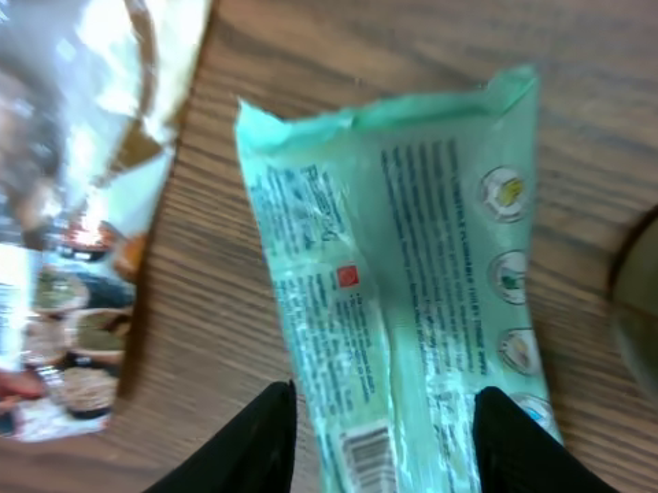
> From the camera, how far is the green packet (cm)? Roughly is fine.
About 11 cm.
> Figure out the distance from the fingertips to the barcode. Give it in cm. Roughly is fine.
About 4 cm.
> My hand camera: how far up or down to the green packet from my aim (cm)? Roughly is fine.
2 cm up.
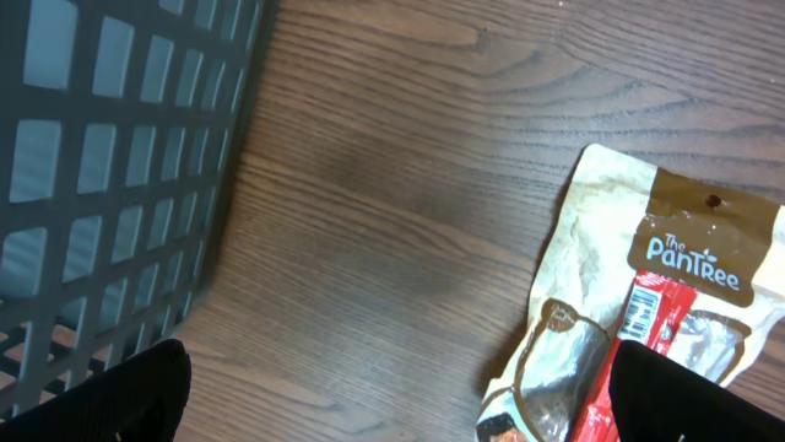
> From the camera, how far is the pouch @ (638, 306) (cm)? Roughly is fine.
About 23 cm.
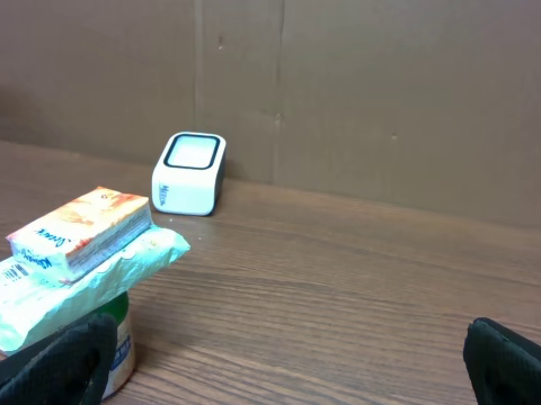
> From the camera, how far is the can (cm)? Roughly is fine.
About 27 cm.
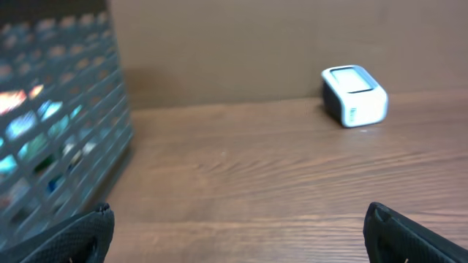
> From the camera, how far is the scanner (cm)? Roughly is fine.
About 44 cm.
